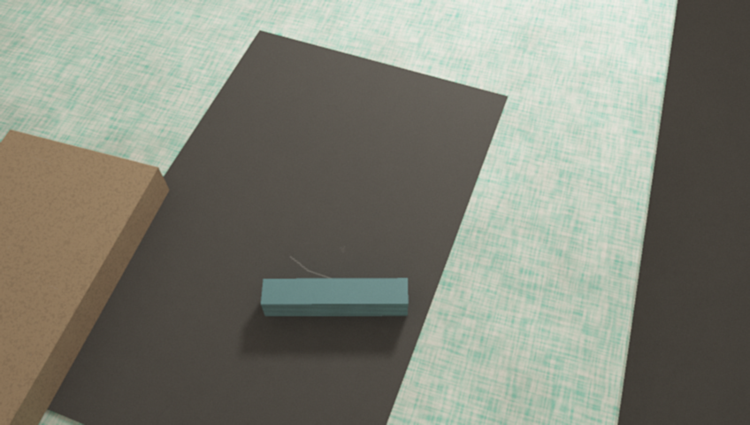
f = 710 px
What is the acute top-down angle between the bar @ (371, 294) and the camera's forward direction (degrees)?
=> 88
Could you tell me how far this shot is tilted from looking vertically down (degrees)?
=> 32
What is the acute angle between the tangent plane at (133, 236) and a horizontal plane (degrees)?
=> 90
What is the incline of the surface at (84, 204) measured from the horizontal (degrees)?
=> 0
